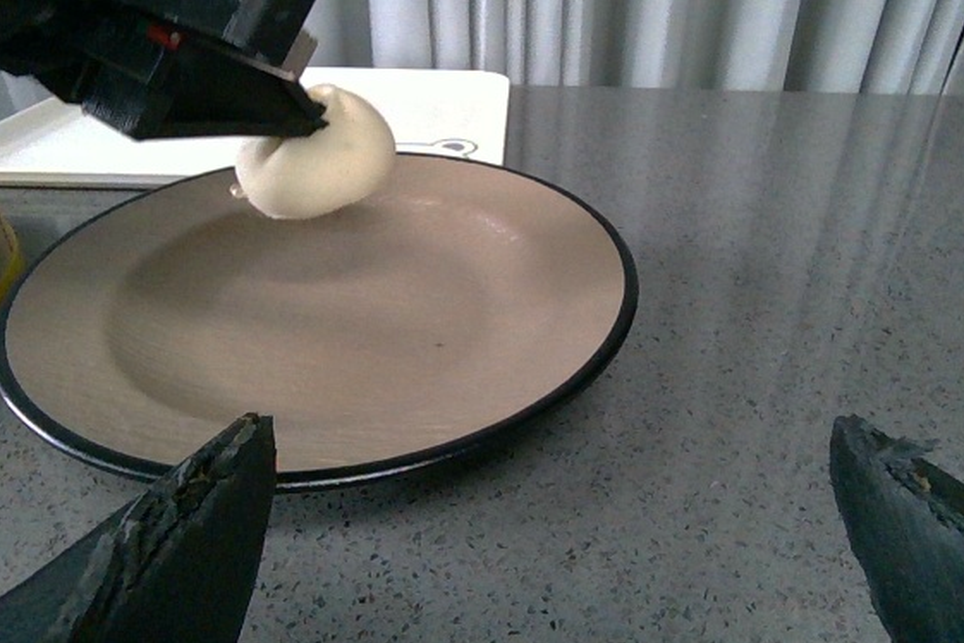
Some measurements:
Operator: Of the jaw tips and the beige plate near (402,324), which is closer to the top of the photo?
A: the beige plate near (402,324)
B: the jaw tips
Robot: A
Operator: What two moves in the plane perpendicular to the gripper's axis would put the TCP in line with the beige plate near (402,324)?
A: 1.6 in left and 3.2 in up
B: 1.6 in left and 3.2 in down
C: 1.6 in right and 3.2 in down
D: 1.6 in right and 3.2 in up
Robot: B
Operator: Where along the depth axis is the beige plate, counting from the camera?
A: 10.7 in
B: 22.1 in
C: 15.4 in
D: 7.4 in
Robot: A
